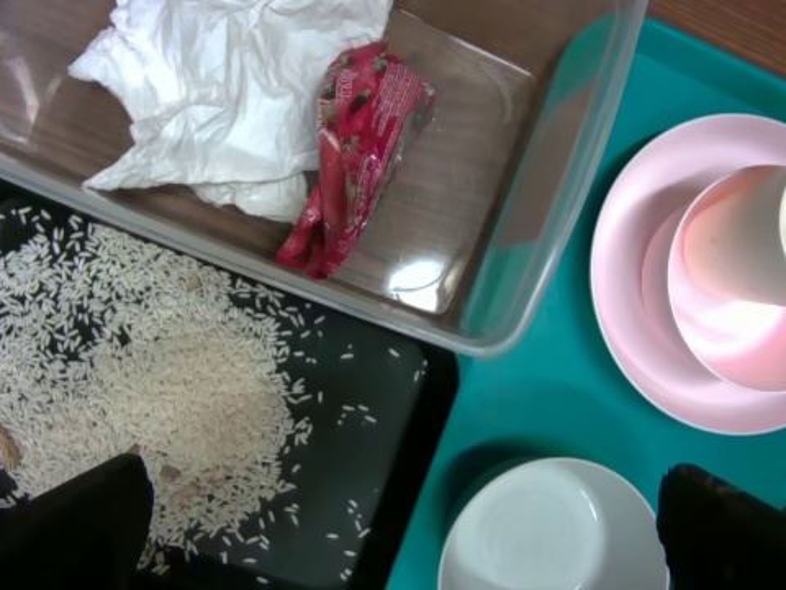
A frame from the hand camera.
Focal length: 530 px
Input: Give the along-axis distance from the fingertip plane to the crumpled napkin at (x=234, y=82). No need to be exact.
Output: 209 mm
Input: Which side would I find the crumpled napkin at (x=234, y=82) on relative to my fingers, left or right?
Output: Left
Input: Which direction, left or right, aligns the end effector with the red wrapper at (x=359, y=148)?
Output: Left
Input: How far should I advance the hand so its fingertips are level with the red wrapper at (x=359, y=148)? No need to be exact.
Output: 184 mm
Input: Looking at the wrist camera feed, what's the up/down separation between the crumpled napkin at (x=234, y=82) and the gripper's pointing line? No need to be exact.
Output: Up: 52 mm
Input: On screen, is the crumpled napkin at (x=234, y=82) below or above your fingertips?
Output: Above
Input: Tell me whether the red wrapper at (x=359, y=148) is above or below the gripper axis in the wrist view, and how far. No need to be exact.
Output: Up: 25 mm
